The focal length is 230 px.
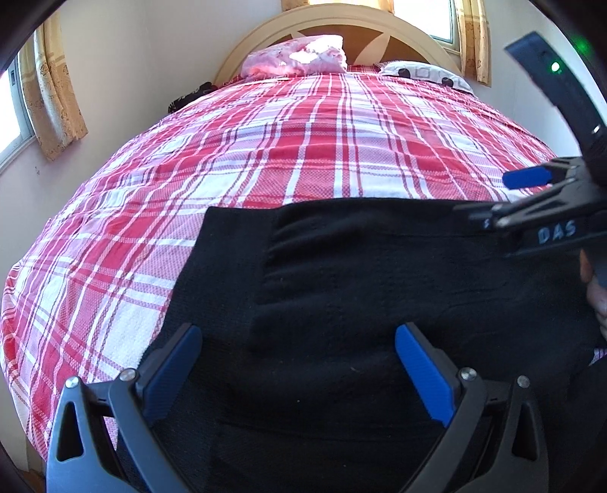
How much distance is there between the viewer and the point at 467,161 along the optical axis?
8.52 inches

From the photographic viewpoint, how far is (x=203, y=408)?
0.269 ft

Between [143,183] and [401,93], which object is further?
[401,93]

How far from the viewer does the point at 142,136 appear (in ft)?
1.56

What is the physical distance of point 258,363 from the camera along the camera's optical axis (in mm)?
96

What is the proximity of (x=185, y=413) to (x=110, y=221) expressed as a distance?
0.761 ft

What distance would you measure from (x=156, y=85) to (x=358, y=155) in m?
1.88

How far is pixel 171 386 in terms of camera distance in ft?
0.23

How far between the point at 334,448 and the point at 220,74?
188.8 cm

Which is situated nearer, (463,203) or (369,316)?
(369,316)

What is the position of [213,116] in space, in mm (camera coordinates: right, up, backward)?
(-186, 319, -423)

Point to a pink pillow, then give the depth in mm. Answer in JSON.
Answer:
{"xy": [299, 61], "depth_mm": 794}

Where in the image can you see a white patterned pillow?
(428, 74)

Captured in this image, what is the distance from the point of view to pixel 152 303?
12.8 centimetres

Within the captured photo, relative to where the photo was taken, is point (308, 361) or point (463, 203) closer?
point (308, 361)

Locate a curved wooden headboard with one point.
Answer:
(341, 19)

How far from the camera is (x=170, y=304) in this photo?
0.12 m

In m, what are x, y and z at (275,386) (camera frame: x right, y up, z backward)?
(-0.009, -0.053, -0.087)

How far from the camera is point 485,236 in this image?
0.13 metres

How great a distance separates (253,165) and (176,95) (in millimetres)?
1832
